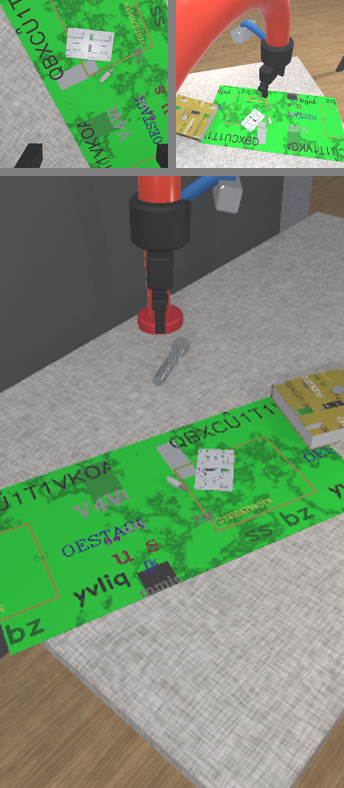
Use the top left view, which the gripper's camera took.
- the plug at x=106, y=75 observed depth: 0.359 metres
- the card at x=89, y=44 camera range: 0.355 metres
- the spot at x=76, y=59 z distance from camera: 0.362 metres
